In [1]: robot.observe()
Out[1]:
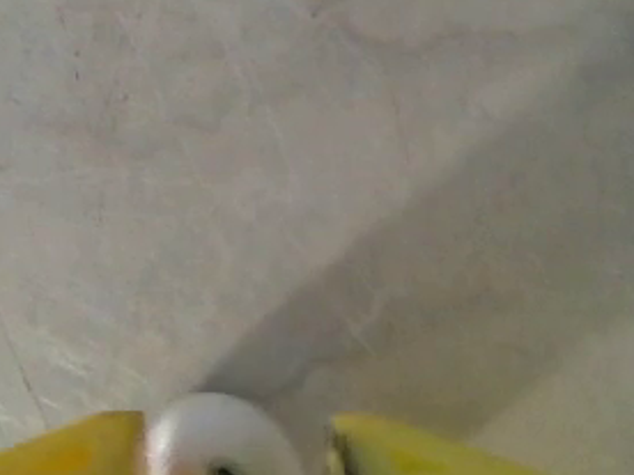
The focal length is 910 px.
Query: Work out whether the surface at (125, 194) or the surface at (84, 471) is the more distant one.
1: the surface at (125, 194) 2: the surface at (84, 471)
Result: 1
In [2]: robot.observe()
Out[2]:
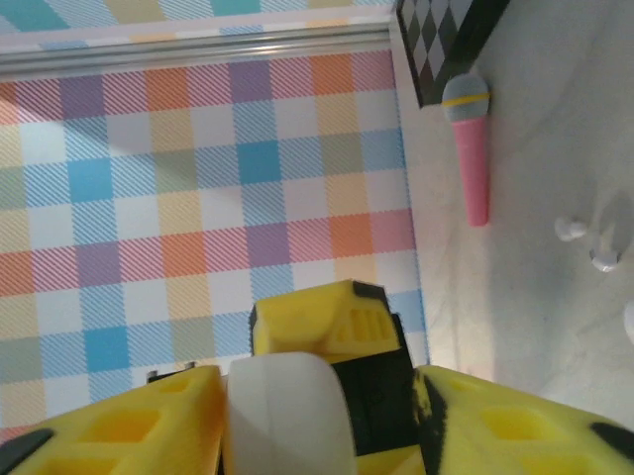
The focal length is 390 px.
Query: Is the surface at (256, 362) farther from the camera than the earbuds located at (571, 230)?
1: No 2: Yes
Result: 1
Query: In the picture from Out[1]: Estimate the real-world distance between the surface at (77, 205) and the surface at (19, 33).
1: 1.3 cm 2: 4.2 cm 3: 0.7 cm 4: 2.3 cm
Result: 4
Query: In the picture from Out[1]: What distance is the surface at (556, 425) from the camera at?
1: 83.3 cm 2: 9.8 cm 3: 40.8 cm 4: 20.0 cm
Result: 2
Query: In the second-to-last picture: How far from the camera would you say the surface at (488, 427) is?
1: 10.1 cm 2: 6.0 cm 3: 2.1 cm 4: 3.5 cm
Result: 1
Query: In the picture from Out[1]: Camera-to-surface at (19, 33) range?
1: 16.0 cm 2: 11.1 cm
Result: 2
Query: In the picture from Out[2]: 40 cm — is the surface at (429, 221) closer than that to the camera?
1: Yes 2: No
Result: 2
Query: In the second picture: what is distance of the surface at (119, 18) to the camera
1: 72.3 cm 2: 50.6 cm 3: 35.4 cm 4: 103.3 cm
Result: 1
